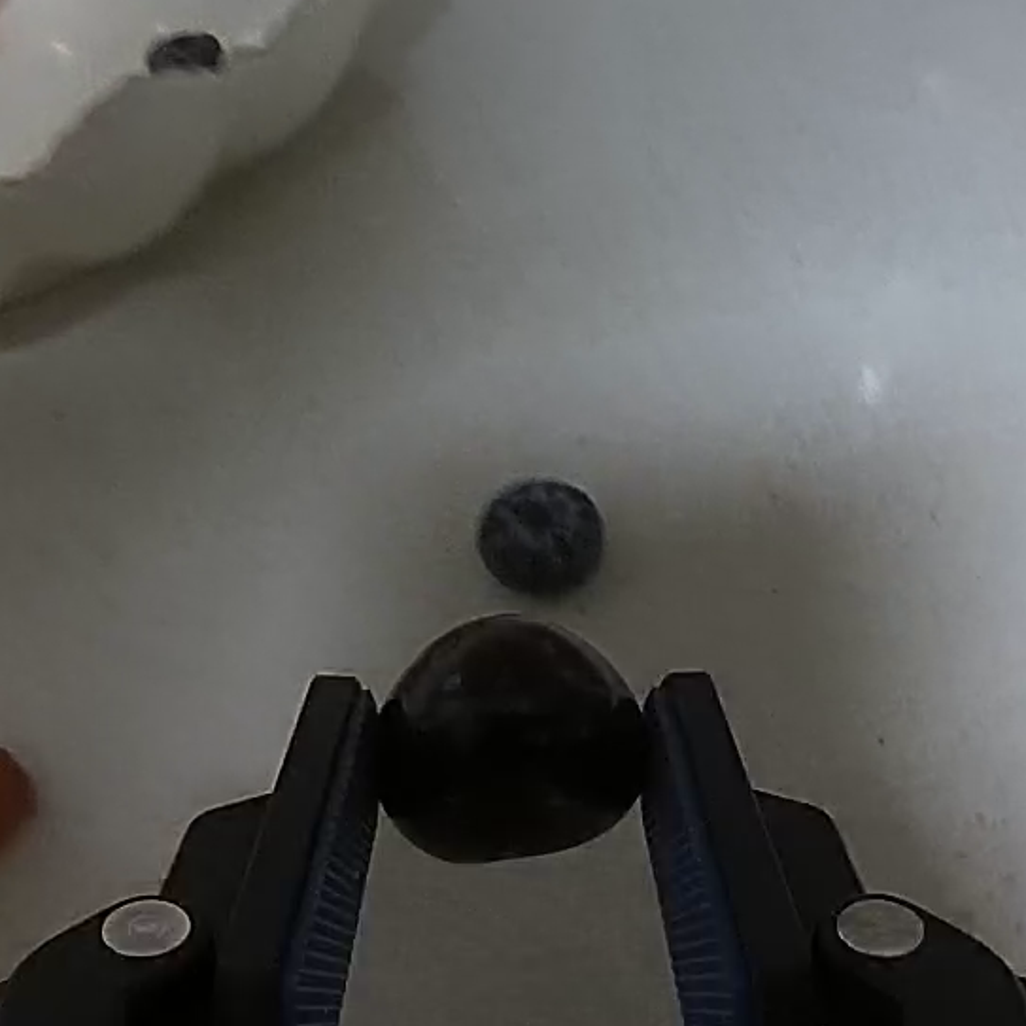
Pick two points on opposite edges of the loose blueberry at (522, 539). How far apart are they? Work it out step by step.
Physical size: about 2.3 cm
Endpoints: (475, 539), (605, 539)
Apparent size = 605 - 475 = 130 px
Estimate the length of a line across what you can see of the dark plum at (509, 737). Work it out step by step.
Physical size: about 2.6 cm
Endpoints: (485, 616), (533, 857)
Apparent size = sqrt((533 - 485)^2 + (857 - 616)^2) = 246 px
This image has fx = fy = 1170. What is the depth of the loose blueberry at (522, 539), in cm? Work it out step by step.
Depth = focal length * physical size / apparent size = 1170 * 2.3 / 130 = 20.7 cm
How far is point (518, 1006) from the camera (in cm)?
16.0
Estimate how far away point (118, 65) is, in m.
0.34
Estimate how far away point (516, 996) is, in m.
0.16
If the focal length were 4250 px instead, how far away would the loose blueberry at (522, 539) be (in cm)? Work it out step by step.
Depth = focal length * physical size / apparent size = 4250 * 2.3 / 130 = 75.2 cm
